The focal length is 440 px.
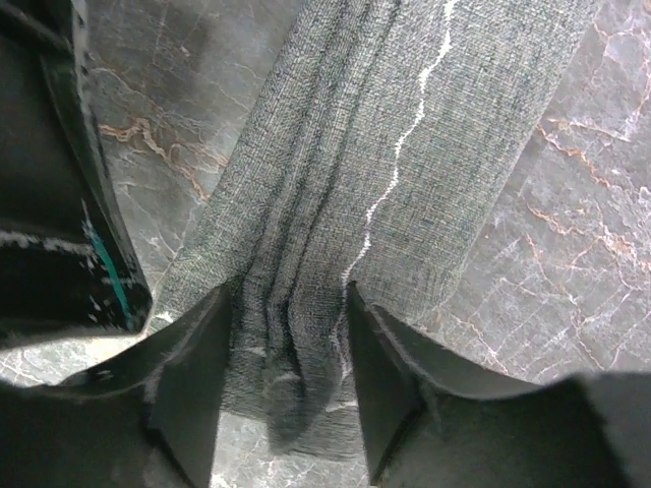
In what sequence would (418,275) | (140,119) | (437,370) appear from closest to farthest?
(437,370) → (140,119) → (418,275)

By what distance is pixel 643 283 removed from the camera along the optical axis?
7.72 inches

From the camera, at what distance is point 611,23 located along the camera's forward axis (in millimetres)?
170

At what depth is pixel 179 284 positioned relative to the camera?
151mm

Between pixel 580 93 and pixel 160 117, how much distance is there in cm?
15.6

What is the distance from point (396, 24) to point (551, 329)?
139 millimetres

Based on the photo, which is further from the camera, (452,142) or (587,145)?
(587,145)

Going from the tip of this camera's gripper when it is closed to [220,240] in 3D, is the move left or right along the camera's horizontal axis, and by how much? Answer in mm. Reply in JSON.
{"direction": "left", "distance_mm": 23}

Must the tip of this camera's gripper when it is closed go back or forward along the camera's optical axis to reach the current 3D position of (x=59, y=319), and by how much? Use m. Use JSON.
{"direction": "back", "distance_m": 0.046}

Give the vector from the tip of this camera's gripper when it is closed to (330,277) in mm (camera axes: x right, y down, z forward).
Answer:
(14, -6, 4)

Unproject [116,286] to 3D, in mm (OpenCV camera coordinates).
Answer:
(-58, 12, 119)

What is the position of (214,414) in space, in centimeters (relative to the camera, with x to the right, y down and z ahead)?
(-3.0, 4.6, 11.5)

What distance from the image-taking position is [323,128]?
0.14 m

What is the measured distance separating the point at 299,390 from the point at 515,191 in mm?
112

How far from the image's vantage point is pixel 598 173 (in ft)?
0.59

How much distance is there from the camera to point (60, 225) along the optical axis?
9.7 centimetres

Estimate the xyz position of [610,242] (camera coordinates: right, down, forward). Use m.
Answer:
(0.117, -0.001, 0.189)

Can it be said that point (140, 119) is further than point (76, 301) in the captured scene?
Yes

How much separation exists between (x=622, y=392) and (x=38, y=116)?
0.10 metres

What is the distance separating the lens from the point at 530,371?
0.639 feet

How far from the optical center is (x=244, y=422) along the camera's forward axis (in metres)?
0.17

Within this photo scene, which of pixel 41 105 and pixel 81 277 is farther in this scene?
pixel 81 277

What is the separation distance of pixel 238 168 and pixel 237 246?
2.6cm

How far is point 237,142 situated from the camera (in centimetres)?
15.2

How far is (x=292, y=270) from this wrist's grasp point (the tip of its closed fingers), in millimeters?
8

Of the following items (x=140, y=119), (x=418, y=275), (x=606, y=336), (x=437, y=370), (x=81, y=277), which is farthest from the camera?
(x=606, y=336)

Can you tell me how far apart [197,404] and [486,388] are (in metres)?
0.06
